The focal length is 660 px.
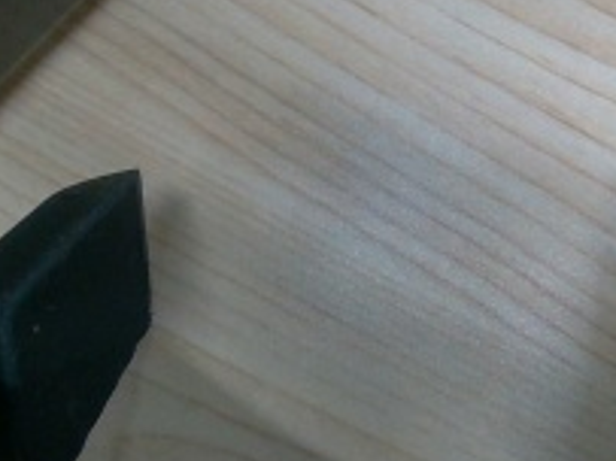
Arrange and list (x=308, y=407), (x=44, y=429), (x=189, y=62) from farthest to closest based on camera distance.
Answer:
(x=189, y=62)
(x=308, y=407)
(x=44, y=429)

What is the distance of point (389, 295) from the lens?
0.335 ft

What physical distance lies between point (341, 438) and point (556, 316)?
0.037 metres

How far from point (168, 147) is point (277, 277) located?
31 mm

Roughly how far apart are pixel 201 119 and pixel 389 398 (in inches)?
2.26

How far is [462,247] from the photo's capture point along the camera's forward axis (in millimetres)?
105

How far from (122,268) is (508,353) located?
0.056 metres

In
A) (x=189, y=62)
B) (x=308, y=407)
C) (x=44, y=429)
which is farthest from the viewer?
(x=189, y=62)

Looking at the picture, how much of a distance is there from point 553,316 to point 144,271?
0.061m

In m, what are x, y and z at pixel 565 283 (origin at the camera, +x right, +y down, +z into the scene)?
(0.040, 0.008, 0.101)

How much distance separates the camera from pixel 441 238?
10.6 centimetres

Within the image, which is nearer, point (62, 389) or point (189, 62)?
point (62, 389)

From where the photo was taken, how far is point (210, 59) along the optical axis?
4.81 inches

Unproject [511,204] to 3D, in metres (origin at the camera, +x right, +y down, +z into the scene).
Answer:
(0.034, -0.004, 0.107)

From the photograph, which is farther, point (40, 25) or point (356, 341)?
point (40, 25)

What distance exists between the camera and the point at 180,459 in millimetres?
95

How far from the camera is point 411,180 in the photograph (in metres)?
0.110

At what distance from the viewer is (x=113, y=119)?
11.8cm

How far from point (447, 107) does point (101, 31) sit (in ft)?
0.221

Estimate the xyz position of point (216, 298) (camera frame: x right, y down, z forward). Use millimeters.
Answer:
(-14, 10, 104)

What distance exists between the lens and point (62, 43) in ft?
0.412

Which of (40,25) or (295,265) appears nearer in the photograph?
(295,265)

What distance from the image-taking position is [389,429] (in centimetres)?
9.5
